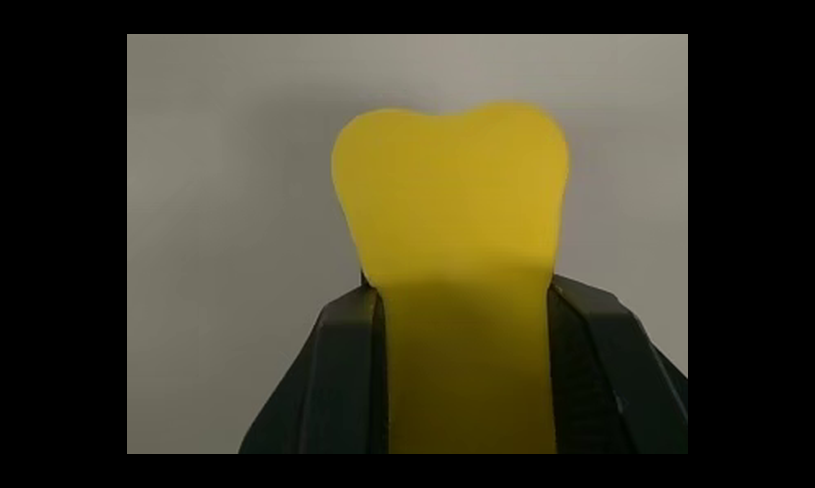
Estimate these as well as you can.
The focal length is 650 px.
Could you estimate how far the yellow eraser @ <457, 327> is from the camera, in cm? 9.2 centimeters
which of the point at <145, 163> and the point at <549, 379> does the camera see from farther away The point at <145, 163>
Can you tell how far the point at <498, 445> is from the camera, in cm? 8.8 centimeters
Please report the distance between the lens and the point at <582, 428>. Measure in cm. 7.6 centimeters
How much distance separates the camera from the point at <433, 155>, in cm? 9.8 centimeters
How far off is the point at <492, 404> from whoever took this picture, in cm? 8.9 centimeters
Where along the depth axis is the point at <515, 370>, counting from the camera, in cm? 9.0 centimeters
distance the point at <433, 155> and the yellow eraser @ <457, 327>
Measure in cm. 2.6 centimeters
